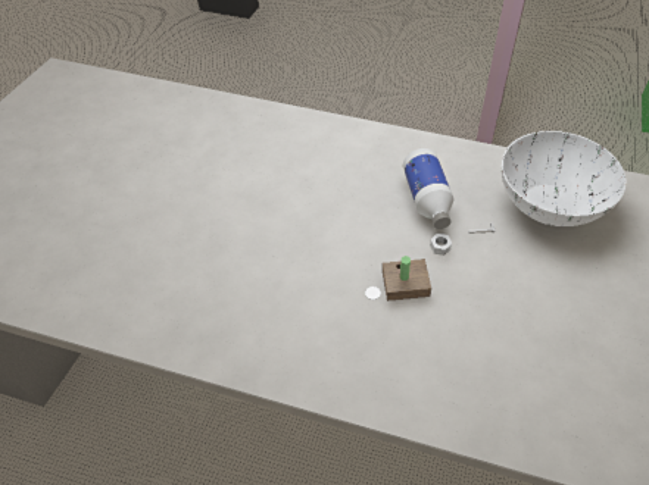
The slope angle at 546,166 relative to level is 46 degrees.
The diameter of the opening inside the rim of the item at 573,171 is 21 cm.
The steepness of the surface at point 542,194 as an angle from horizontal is 0 degrees.
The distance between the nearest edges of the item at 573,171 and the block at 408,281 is 18 cm.
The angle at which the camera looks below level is 50 degrees.
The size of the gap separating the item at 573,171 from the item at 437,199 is 9 cm.
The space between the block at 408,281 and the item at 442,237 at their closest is 3 cm.
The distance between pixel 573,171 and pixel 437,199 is 28 cm.
